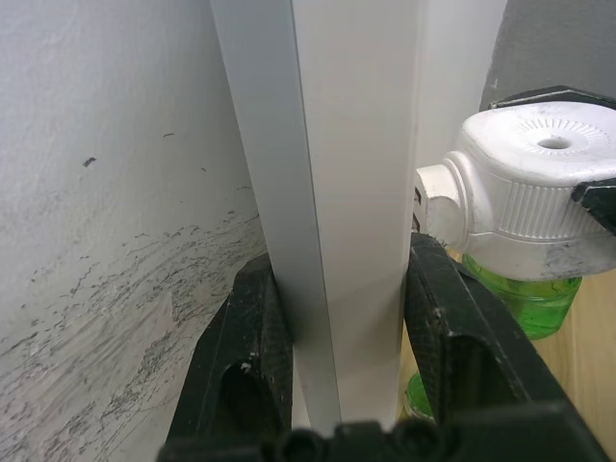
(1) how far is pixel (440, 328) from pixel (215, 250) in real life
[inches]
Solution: Approximately 3 in.
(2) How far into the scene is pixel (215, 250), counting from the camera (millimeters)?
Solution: Approximately 131 mm.
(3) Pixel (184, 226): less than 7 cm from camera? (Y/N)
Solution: N.
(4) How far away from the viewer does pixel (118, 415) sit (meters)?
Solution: Approximately 0.12 m.
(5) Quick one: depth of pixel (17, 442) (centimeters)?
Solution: Approximately 9 cm.
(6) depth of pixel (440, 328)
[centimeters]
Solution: Approximately 6 cm.
